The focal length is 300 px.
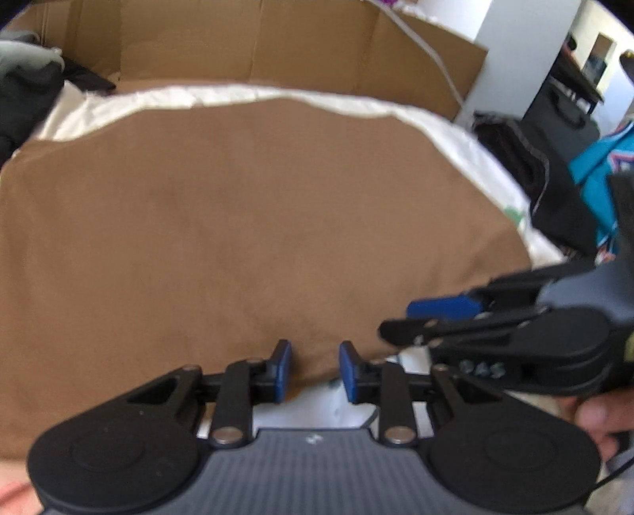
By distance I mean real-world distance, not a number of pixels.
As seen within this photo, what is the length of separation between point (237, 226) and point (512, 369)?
0.643 ft

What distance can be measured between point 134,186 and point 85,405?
180mm

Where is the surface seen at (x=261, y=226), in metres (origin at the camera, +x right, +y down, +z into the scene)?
(-0.039, -0.039, 0.216)

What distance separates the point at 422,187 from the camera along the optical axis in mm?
308

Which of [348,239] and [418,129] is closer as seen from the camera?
[348,239]

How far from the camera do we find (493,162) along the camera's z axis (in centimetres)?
43.6

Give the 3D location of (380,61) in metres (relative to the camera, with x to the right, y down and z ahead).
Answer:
(0.131, -0.419, 0.435)

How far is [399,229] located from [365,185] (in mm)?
63

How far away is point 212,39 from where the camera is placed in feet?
1.27

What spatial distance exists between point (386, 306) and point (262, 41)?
0.53 metres

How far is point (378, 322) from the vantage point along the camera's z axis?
0.19 meters

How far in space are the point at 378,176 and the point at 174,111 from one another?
25.6 centimetres

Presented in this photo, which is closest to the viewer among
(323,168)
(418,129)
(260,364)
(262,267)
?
(260,364)

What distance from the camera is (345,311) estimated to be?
0.19 m

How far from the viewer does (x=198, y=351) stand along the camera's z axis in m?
0.15

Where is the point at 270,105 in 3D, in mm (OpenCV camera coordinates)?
(-57, -233, 339)

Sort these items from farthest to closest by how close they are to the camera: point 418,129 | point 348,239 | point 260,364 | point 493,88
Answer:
point 493,88
point 418,129
point 348,239
point 260,364

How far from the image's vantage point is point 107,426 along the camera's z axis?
0.171 ft

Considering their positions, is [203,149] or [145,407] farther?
[203,149]

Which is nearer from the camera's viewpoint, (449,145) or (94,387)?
(94,387)

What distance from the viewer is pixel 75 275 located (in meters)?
0.15

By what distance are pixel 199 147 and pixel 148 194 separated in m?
0.08

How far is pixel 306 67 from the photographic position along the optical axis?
0.45 metres
